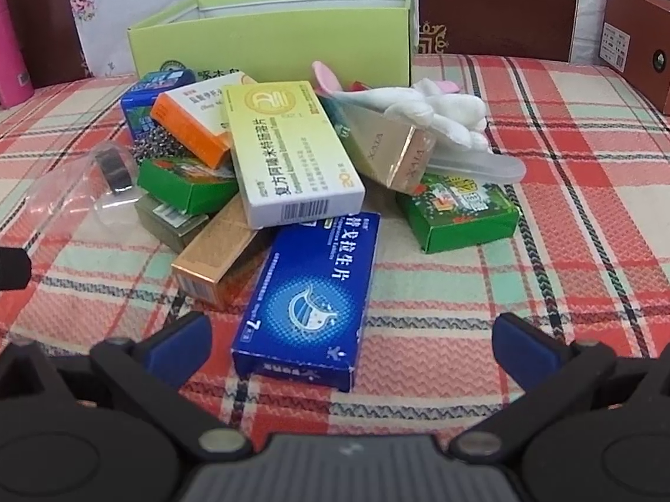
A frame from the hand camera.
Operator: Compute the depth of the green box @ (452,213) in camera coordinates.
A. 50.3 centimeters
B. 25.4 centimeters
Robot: B
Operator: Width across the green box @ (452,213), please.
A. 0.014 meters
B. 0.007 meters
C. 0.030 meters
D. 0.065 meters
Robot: D
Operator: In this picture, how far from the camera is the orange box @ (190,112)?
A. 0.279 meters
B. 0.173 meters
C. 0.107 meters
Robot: A
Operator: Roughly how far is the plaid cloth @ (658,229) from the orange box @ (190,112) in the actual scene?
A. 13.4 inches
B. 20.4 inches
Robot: A
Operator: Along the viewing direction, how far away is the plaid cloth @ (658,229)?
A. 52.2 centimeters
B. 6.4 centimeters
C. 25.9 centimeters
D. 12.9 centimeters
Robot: C
